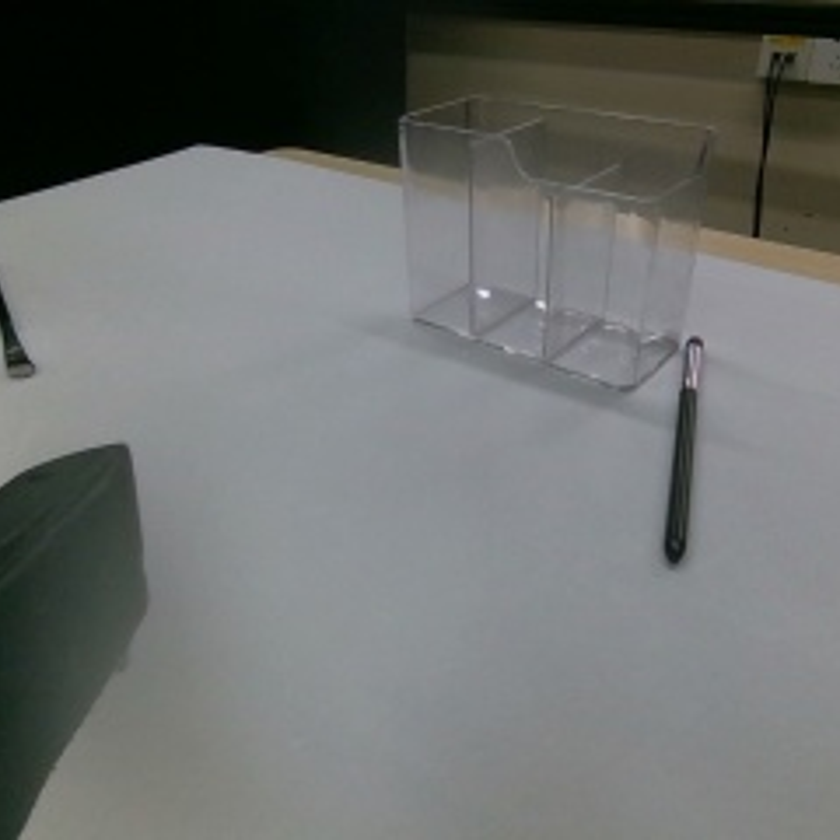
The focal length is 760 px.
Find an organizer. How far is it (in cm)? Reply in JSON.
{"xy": [551, 190], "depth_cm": 30.3}
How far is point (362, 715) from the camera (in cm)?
20.3
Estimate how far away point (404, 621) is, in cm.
22.9
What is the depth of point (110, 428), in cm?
32.0
